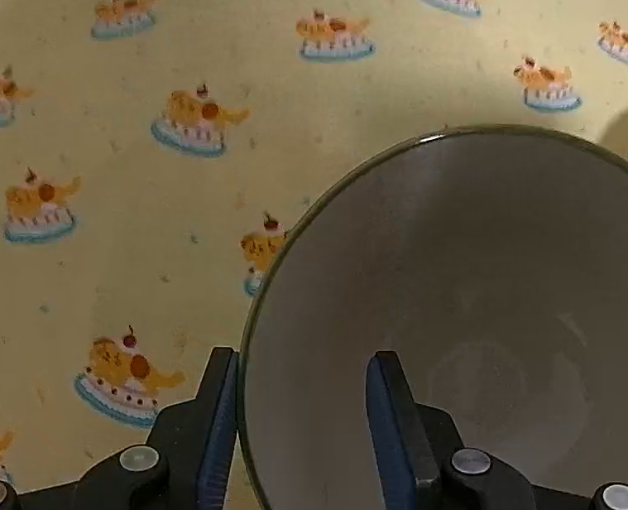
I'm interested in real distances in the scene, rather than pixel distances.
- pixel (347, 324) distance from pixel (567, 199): 69 millimeters
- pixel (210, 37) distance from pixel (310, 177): 95 millimeters
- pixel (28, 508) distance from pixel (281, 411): 62 millimeters
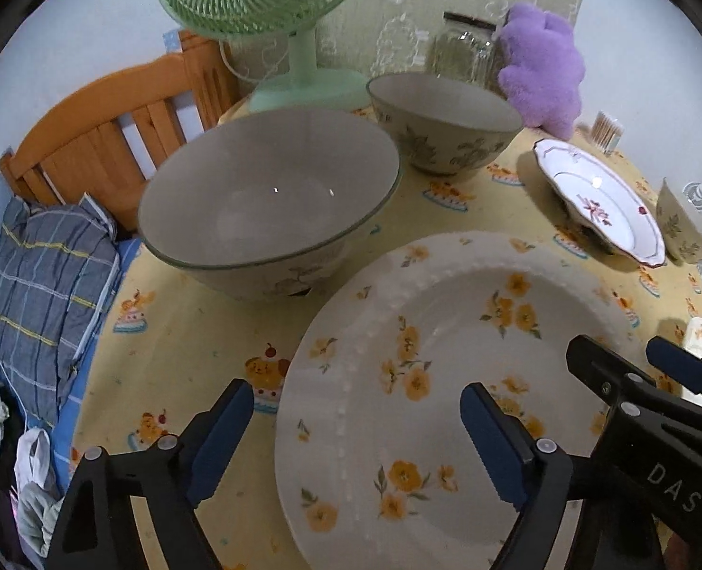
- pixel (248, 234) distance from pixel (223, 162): 49 millimeters
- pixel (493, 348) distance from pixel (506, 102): 210 millimeters
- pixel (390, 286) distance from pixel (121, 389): 168 millimeters
